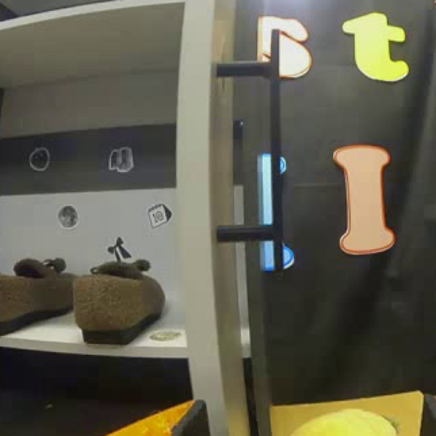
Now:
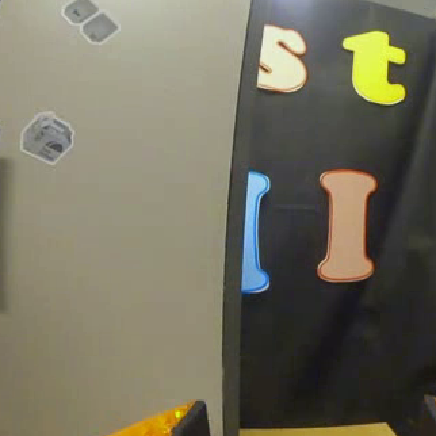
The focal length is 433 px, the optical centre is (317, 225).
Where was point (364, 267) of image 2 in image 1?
[385, 238]
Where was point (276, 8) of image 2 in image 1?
[275, 0]
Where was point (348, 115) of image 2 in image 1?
[356, 94]
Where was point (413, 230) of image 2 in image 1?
[430, 199]
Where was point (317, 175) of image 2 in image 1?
[331, 153]
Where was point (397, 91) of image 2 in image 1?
[400, 67]
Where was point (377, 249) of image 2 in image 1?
[396, 220]
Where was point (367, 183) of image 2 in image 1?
[380, 157]
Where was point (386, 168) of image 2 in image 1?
[398, 141]
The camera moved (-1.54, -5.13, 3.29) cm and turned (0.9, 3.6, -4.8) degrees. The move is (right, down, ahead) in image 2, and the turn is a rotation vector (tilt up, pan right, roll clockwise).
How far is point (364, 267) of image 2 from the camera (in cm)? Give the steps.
Same point in image 1: (385, 238)
Lens distortion: too large to triangulate
Estimated depth ≈ 108.3 cm
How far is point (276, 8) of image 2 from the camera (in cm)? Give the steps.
Same point in image 1: (275, 0)
Lens distortion: too large to triangulate
Estimated depth ≈ 105.4 cm
